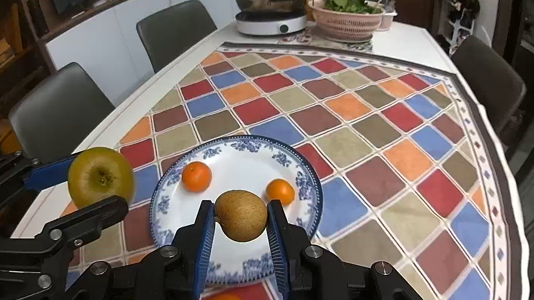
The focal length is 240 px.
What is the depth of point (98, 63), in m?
0.886
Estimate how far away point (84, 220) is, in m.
0.102
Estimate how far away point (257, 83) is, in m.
0.495
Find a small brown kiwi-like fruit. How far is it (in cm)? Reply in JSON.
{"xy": [239, 210], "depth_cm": 10.6}
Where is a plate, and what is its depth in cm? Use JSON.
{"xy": [241, 162], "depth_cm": 33.3}
